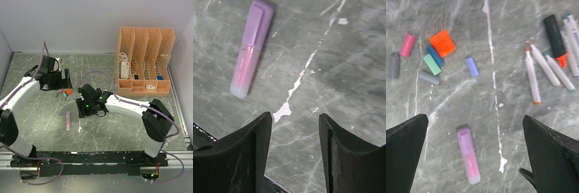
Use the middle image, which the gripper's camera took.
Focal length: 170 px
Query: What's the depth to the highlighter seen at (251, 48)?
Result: about 19.3 centimeters
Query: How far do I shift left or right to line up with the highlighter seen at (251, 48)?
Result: left by 5.1 centimeters
